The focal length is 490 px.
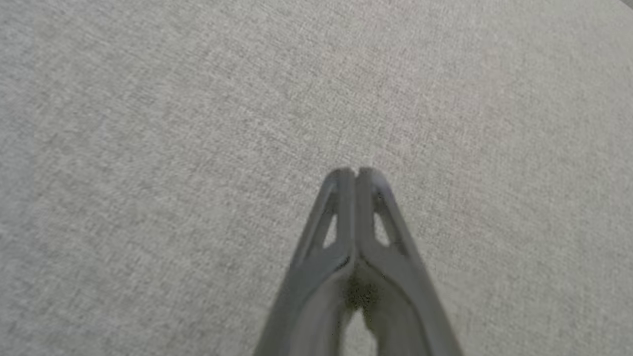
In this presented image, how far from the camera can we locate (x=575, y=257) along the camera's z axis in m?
0.188

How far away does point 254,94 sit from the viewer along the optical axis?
0.164 metres

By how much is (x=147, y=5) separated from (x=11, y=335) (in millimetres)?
106

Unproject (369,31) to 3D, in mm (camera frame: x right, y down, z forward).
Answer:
(22, -62, 200)

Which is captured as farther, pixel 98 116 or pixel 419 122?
pixel 419 122

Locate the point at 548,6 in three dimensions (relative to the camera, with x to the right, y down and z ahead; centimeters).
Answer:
(14.4, -10.7, 28.6)

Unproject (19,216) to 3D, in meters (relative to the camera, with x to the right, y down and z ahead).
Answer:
(-0.073, 0.009, 0.125)

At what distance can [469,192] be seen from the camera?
0.181m

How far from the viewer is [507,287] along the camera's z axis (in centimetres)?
17.0

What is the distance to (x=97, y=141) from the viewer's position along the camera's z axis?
0.139 m

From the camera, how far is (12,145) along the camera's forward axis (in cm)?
13.1

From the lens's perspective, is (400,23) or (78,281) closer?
(78,281)

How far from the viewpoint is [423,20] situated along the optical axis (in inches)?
8.64

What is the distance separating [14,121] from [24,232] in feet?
0.101

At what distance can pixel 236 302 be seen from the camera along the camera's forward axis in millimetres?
136

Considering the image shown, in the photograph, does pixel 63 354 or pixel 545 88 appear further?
pixel 545 88

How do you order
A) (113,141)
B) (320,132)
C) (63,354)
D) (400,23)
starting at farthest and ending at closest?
(400,23)
(320,132)
(113,141)
(63,354)

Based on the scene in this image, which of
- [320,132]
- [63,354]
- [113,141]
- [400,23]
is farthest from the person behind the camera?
[400,23]

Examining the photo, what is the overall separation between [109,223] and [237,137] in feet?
0.145

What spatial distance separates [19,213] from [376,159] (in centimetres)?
10.6

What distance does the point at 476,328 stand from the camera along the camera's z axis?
0.521 feet

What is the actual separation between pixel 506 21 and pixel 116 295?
0.226 meters

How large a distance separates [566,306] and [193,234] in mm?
135
